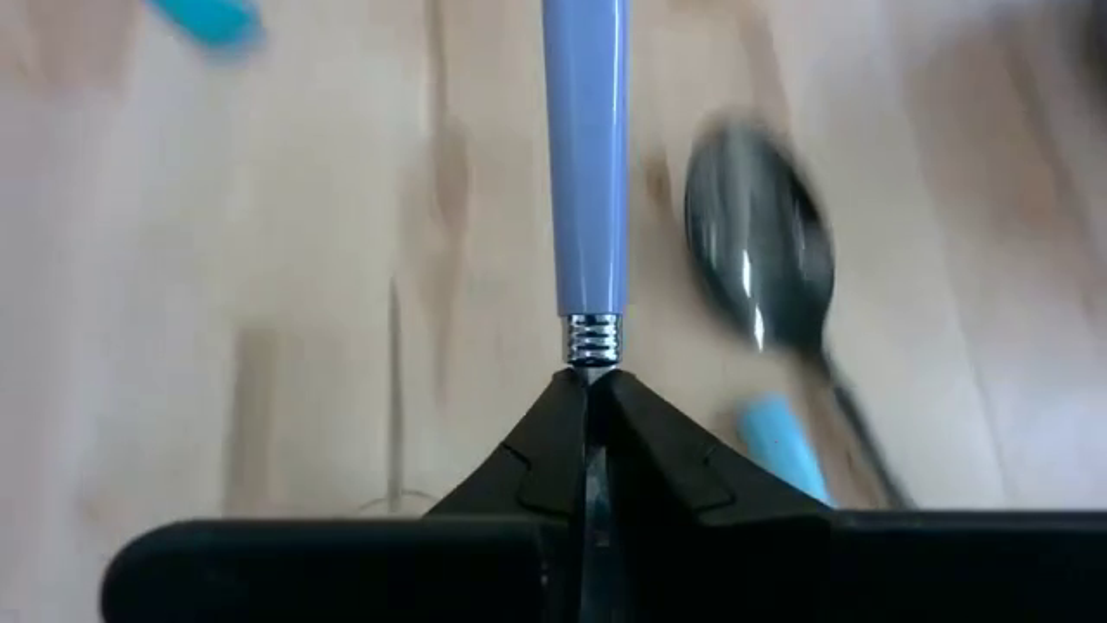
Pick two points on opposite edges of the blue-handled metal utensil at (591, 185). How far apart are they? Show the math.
Real size ~ 1.4 cm
Edge pixels: (550, 185), (627, 185)
Apparent size = 627 - 550 = 77 px
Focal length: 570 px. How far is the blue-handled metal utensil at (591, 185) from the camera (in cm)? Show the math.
Depth = focal length * real size / apparent size = 570 * 1.4 / 77 = 10.4 cm
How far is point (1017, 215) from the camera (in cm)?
18.7
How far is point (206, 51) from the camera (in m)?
0.18
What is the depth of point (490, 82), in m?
0.19
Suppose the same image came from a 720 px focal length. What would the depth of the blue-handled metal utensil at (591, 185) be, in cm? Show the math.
Depth = focal length * real size / apparent size = 720 * 1.4 / 77 = 13.1 cm
